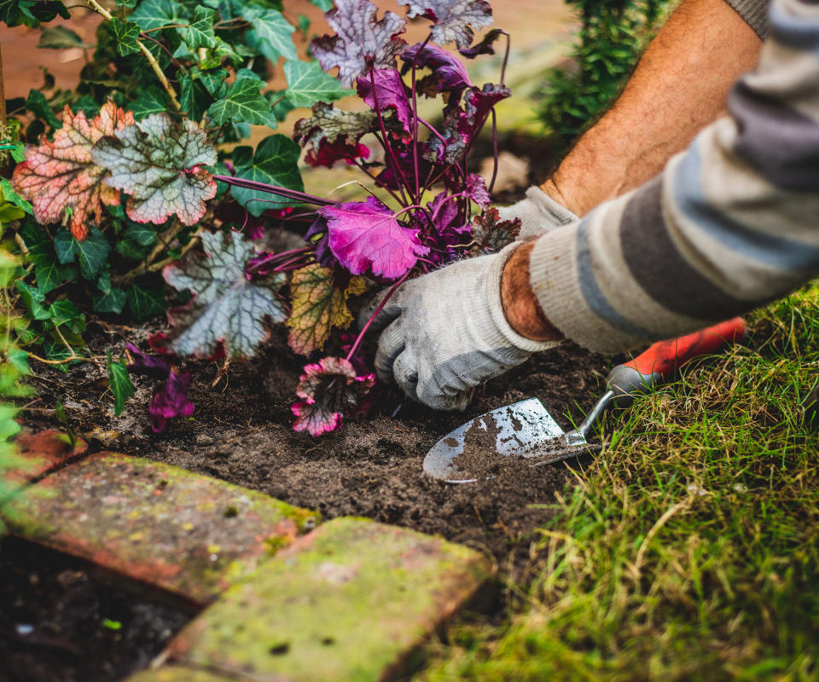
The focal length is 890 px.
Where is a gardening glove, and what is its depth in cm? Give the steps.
Location: (450, 332)
Edges: (383, 380), (519, 244)
Apparent size = √((519 − 383)² + (380 − 244)²) = 192 px
Real size ≈ 15.1 cm
Depth = focal length × real size ÷ apparent size = 890 × 15.1 ÷ 192 = 70.0 cm
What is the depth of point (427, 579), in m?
0.53
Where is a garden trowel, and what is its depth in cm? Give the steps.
Location: (547, 432)
Edges: (429, 473), (744, 330)
Apparent size = √((744 − 429)² + (473 − 330)²) = 346 px
Real size ≈ 27.5 cm
Depth = focal length × real size ÷ apparent size = 890 × 27.5 ÷ 346 = 70.7 cm
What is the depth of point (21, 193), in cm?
65.2
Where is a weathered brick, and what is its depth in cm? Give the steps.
Location: (158, 522)
Edges: (12, 501), (311, 527)
Apparent size = √((311 − 12)² + (527 − 501)²) = 300 px
Real size ≈ 19.4 cm
Depth = focal length × real size ÷ apparent size = 890 × 19.4 ÷ 300 = 57.6 cm
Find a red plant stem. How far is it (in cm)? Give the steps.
Location: (415, 118)
Edges: (415, 202), (431, 33)
Apparent size = √((431 − 415)² + (202 − 33)²) = 170 px
Real size ≈ 14.2 cm
Depth = focal length × real size ÷ apparent size = 890 × 14.2 ÷ 170 = 74.3 cm
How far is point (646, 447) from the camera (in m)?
0.67
